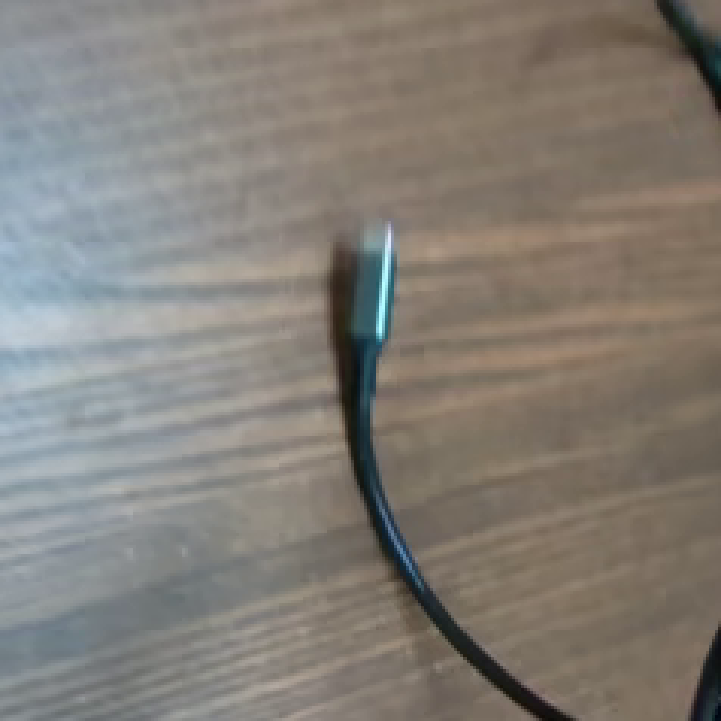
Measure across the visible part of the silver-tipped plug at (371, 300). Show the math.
Real size ≈ 3.2 cm
Opposite edges: (369, 343), (376, 225)
Size in the image = √((376 − 369)² + (343 − 225)²) = 118 px
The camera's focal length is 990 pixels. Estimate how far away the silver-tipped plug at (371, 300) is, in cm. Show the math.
Distance = focal length × real size / size in the image = 990 × 3.2 / 118 = 26.8 cm
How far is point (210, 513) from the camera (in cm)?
23.9
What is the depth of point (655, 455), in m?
0.300
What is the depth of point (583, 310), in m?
0.290
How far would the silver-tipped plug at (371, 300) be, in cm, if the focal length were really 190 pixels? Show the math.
Distance = focal length × real size / size in the image = 190 × 3.2 / 118 = 5.2 cm
